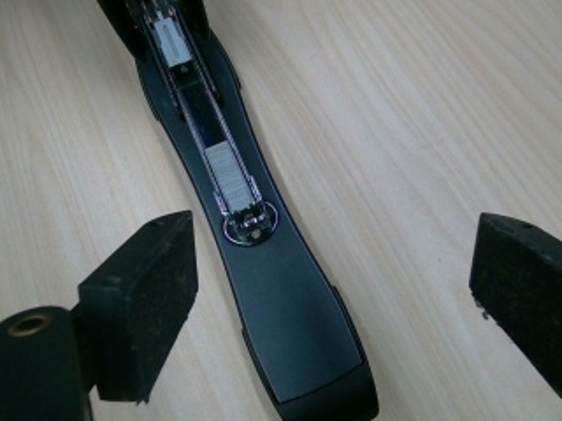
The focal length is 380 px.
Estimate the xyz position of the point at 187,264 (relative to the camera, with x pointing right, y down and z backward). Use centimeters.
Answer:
(-2.1, 1.2, -8.9)

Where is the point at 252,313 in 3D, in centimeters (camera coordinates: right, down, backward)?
(-1.3, 4.8, -18.1)

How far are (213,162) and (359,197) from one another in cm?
8.4

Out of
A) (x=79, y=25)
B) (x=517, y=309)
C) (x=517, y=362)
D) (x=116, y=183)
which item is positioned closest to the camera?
(x=517, y=309)

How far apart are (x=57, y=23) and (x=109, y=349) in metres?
0.26

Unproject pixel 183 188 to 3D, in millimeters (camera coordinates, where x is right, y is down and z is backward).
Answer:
(-55, -12, -218)

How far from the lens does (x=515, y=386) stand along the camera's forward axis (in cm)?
18.1

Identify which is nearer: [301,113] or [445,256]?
[445,256]

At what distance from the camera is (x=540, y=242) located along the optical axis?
0.08m

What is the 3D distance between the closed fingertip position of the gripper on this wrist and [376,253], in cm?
9.9

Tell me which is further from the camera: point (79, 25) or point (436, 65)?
point (79, 25)

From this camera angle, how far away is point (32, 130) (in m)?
0.23

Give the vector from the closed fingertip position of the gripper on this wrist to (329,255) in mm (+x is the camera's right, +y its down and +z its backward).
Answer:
(12, 18, -92)

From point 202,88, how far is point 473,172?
15.4 cm

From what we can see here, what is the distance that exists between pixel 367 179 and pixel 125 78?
16.1cm

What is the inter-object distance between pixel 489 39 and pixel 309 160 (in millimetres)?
142

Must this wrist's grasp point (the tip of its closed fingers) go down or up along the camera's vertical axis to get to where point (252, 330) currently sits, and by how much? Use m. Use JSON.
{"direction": "down", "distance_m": 0.050}

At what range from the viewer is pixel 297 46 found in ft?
0.79

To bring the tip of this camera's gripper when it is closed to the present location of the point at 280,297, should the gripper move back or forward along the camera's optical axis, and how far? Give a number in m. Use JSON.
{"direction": "forward", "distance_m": 0.070}

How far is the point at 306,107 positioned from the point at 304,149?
0.091 feet

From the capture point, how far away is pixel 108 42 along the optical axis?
0.815ft

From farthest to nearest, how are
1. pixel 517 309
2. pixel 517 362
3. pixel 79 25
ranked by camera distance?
pixel 79 25, pixel 517 362, pixel 517 309

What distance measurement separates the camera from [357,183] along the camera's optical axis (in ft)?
0.70

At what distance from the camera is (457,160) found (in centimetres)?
21.5

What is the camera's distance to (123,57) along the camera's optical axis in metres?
0.24

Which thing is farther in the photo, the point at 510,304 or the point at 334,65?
the point at 334,65

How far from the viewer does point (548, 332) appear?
7.0 cm
